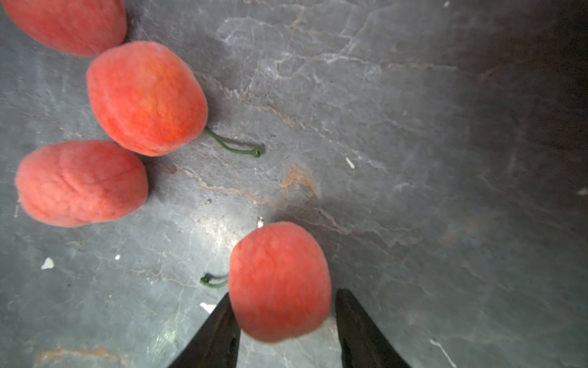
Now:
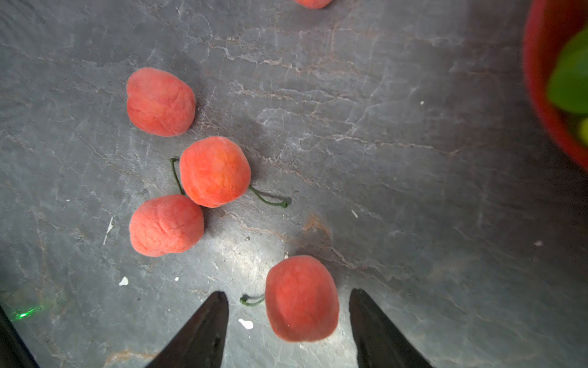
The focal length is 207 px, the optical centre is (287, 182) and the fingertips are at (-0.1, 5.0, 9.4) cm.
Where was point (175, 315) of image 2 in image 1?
[119, 302]
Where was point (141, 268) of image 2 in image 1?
[69, 245]
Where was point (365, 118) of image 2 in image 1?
[367, 29]
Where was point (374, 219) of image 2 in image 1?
[375, 169]
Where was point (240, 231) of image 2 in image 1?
[199, 192]
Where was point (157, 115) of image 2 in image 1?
[52, 9]
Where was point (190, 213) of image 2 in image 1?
[121, 165]
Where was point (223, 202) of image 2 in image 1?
[164, 144]
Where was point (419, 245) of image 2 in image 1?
[432, 201]
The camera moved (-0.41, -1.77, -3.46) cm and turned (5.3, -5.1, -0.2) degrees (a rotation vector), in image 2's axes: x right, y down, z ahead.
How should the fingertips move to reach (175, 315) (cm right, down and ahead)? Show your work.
Match in image 1: (119, 302)
Lens distortion: small
With the camera's turn undone = (119, 302) rotated by (-5.3, 5.1, 0.2) degrees = (139, 319)
Parallax in x = 139 - 175 = -36 px
Pixels from centre = 139 - 287 = -148 px
Depth = (focal length · move right - pixels from centre · move ahead) / parallax = (207 · (-0.41) - (-148) · (-3.46)) / (-36) = (-84.87 - 512.08) / (-36) = -596.95 / (-36) = 16.6 cm
Right of the camera ≈ -9.0 cm
Down from the camera ≈ 10.0 cm
Offset = (right, down, depth) - fingertips = (-9.0, 10.0, 16.6) - (-0.1, 5.0, 9.4) = (-8.9, 5.0, 7.2) cm
Between the fingers? no
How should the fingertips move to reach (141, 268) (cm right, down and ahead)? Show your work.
Match in image 1: (69, 245)
Lens distortion: small
With the camera's turn undone = (69, 245) rotated by (-5.3, 5.1, 0.2) degrees = (99, 260)
Parallax in x = 99 - 141 = -42 px
Pixels from centre = 99 - 287 = -188 px
Depth = (focal length · move right - pixels from centre · move ahead) / parallax = (207 · (-0.41) - (-188) · (-3.46)) / (-42) = (-84.87 - 650.48) / (-42) = -735.35 / (-42) = 17.5 cm
Right of the camera ≈ -12.4 cm
Down from the camera ≈ 6.8 cm
Offset = (right, down, depth) - fingertips = (-12.4, 6.8, 17.5) - (-0.1, 5.0, 9.4) = (-12.3, 1.8, 8.1) cm
Between the fingers? no
